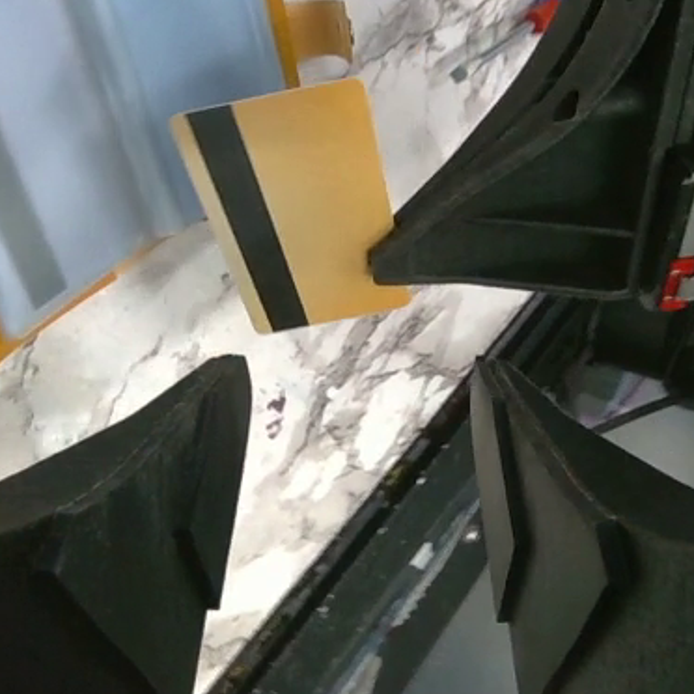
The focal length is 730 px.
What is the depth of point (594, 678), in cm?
7.1
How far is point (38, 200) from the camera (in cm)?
20.5
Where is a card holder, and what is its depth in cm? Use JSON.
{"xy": [51, 90], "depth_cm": 20.7}
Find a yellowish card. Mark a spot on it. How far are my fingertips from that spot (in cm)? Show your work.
Where the fingertips would meet: at (359, 376), depth ≈ 14.9 cm
Yellowish card: at (290, 200), depth ≈ 21.5 cm
Ahead = object depth − fingertip depth = 21.5 − 14.9 = 6.6 cm
Right of the fingertips ≈ -2.3 cm
Down from the fingertips ≈ -4.3 cm
Distance = √(ahead² + right² + down²) = √(6.6² + (-2.3)² + (-4.3)²) = 8.2 cm
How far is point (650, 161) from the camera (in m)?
0.193
